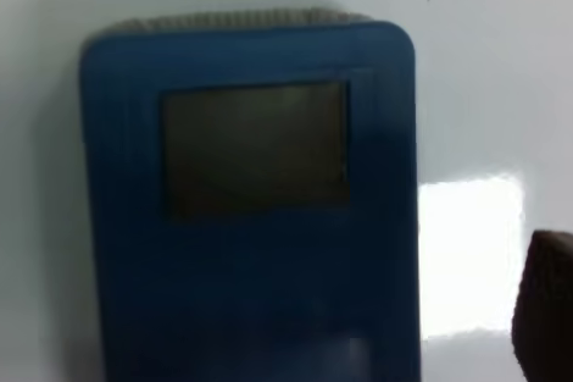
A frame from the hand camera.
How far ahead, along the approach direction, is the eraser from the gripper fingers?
about 0.6 centimeters

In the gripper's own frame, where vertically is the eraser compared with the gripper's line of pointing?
up: 1.2 centimeters

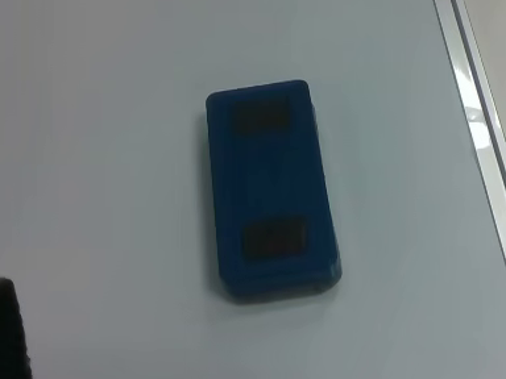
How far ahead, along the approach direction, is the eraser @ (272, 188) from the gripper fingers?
about 24.9 centimeters

